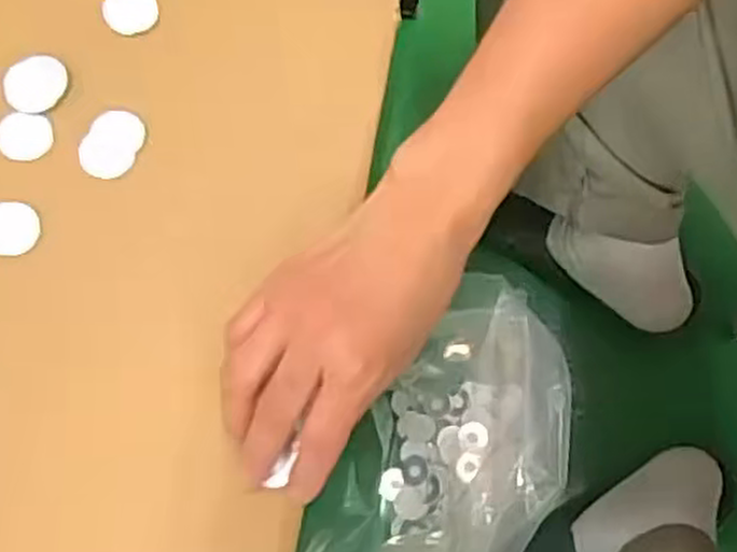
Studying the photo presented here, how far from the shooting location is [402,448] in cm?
73.3

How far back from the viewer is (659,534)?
558mm

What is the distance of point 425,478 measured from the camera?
71.9 centimetres

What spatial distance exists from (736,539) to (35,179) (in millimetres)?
707

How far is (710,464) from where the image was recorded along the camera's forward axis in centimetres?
62.2

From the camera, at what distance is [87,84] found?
0.455m

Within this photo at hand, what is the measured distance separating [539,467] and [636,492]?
261 mm

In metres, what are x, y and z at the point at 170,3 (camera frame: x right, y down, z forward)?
(-0.103, -0.146, 0.466)

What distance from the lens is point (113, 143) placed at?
1.453 ft

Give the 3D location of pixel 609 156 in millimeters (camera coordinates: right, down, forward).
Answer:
(172, -84, 572)

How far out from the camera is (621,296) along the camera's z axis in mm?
669

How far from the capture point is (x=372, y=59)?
0.458 metres

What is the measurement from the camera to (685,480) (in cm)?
61.9

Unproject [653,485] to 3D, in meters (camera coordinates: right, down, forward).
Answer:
(0.225, 0.165, 0.625)
